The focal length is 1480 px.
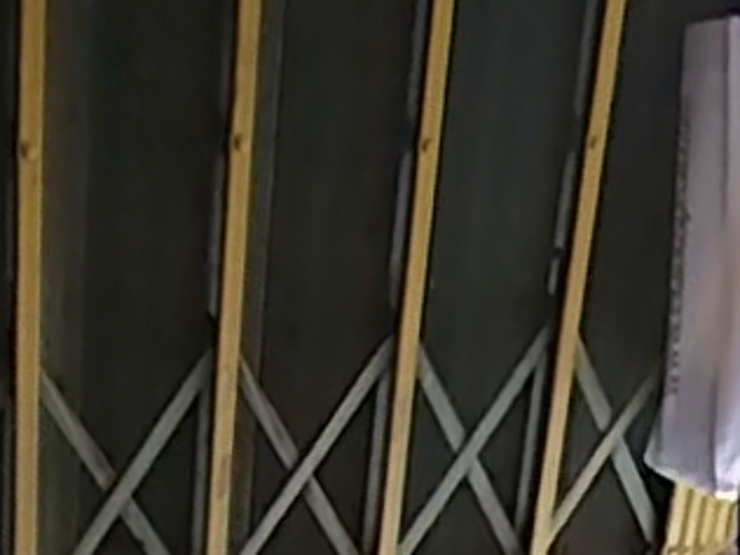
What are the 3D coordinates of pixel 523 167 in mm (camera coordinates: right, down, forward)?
(118, -85, 1177)

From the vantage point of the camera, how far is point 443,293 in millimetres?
1186

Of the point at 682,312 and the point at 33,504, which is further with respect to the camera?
the point at 682,312

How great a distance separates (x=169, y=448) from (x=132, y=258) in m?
0.171

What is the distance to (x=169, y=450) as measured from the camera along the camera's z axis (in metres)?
1.106

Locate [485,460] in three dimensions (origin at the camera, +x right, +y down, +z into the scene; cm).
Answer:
(9.8, 15.4, 125.4)

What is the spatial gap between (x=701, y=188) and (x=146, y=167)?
439 millimetres

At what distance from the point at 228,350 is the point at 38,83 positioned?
0.245m

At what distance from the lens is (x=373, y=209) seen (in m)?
1.148

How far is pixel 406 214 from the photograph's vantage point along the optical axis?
115.2 centimetres

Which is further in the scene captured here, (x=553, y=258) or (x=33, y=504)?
(x=553, y=258)

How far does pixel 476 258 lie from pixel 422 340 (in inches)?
3.04

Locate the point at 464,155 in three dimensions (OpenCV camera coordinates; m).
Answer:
(0.072, -0.092, 1.154)

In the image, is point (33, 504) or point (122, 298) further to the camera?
point (122, 298)

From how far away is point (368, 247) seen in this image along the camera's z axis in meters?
1.151

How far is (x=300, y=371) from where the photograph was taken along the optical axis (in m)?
1.166

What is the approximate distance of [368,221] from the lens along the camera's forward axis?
44.99 inches

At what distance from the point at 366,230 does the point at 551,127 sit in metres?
0.164

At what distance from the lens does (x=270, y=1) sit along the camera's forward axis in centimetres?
105.7

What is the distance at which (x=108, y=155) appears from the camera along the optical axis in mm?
1098

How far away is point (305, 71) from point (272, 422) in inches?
10.94
